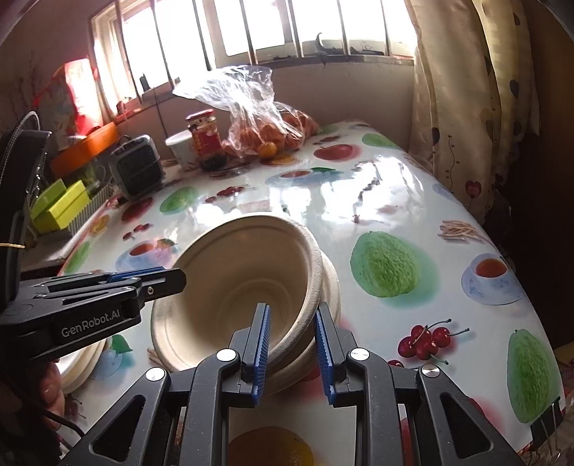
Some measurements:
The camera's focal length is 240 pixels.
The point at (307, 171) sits 0.411 m from the camera.
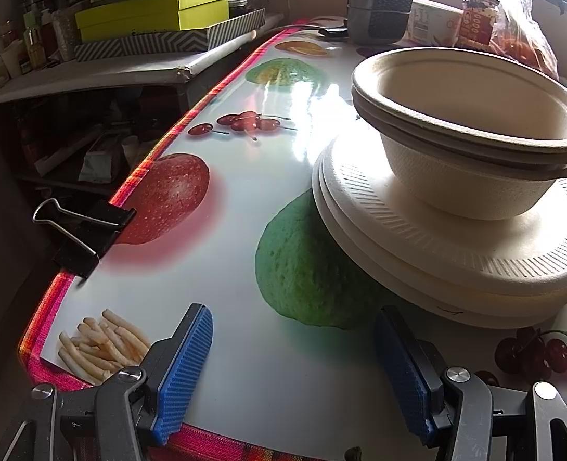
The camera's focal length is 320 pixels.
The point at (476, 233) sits 0.132 m from the camera.
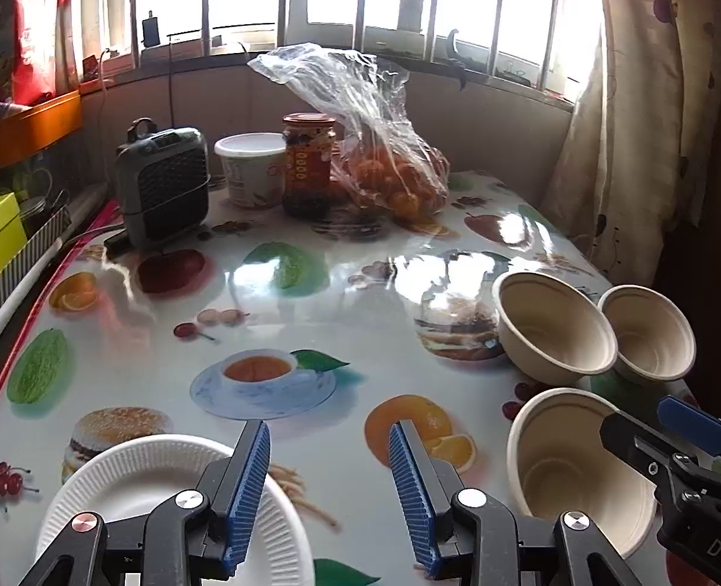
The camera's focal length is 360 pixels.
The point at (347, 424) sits 0.240 m from the camera.
